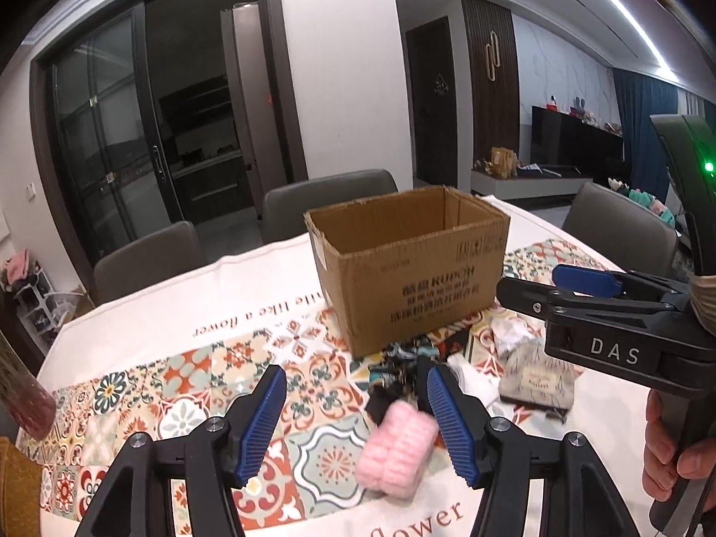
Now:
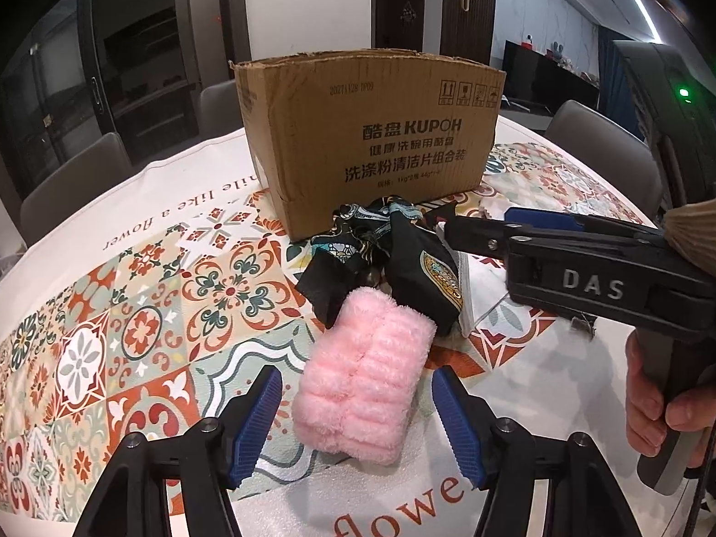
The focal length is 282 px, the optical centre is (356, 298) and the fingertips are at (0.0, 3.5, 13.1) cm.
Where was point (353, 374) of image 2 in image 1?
[390, 448]
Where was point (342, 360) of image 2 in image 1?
[384, 442]
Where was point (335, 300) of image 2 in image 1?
[382, 410]
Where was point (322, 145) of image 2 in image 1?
[376, 303]
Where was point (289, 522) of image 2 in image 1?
[343, 532]
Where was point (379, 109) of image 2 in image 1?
[413, 275]
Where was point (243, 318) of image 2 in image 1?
[321, 410]
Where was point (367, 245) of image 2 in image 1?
[403, 372]
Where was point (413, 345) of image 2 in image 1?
[423, 436]
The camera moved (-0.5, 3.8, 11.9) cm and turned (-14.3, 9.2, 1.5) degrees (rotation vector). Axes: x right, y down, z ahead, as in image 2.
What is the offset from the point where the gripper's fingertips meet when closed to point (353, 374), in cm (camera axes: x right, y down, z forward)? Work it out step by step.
Same point in image 1: (390, 448)
Lens distortion: too large to triangulate
Depth by eye: about 12.4 cm
Right of the camera = (x - centre x) * depth / focal length = (353 - 356) * 12.4 / 282 = -0.1 cm
Down from the camera = (y - centre y) * depth / focal length = (374 - 298) * 12.4 / 282 = 3.3 cm
Offset = (right, down, depth) - fingertips = (-0.1, 3.3, 12.4) - (0.0, 3.5, 13.1) = (-0.1, -0.2, -0.7) cm
If I closed now, would that point be between the fingertips? yes
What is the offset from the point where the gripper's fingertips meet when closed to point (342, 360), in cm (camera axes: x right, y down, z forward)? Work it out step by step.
Same point in image 1: (384, 442)
Lens distortion: too large to triangulate
Depth by eye: about 12.7 cm
Right of the camera = (x - centre x) * depth / focal length = (342 - 356) * 12.7 / 282 = -0.6 cm
Down from the camera = (y - centre y) * depth / focal length = (360 - 298) * 12.7 / 282 = 2.8 cm
Offset = (right, down, depth) - fingertips = (-0.6, 2.8, 12.7) - (0.0, 3.5, 13.1) = (-0.6, -0.7, -0.4) cm
If I closed now, would that point be between the fingertips? yes
